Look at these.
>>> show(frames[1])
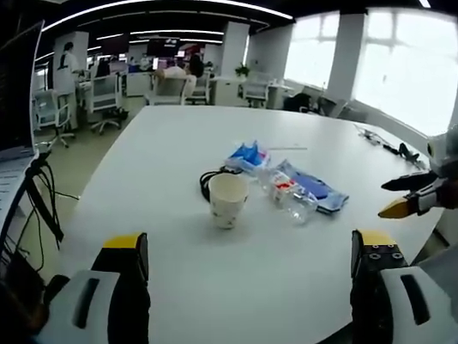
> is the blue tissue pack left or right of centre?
right
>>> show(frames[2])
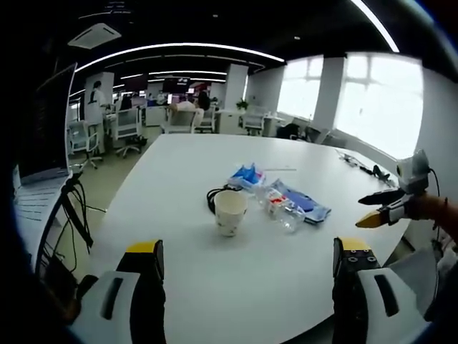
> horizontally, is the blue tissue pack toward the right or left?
right
